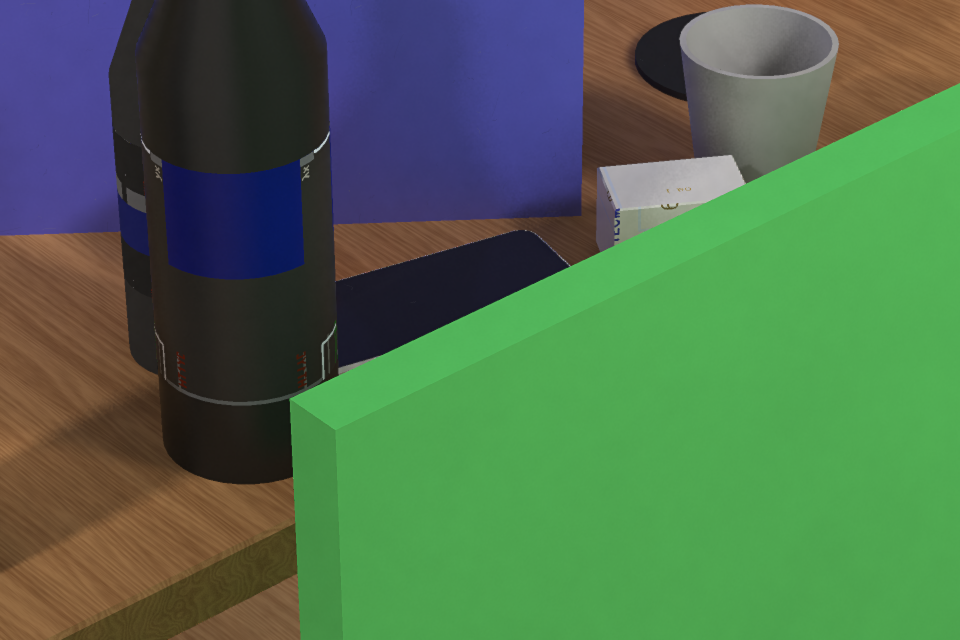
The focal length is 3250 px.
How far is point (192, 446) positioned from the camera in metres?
1.357

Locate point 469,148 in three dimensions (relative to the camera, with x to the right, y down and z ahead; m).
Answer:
(-0.005, -0.080, 1.517)

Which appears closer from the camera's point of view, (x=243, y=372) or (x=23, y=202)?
(x=243, y=372)

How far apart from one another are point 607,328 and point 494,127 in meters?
0.585

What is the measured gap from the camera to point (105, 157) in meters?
1.508

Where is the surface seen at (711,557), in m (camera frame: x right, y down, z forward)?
(0.072, 0.074, 1.017)

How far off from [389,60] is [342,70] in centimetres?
2.2

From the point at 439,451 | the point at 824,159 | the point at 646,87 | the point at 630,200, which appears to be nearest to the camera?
the point at 439,451

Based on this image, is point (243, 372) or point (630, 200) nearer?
point (243, 372)

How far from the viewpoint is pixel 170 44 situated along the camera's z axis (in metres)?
1.262

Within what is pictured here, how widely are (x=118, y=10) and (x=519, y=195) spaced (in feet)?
0.686

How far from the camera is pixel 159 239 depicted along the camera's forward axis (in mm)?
1313

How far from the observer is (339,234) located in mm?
1527

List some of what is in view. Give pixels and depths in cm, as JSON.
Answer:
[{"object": "cup", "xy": [757, 84], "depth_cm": 148.8}]

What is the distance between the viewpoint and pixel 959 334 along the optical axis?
1058 millimetres

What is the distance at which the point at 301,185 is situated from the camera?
50.93 inches

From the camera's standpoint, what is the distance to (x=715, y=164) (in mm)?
1498

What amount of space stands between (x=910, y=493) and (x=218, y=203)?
0.338 meters
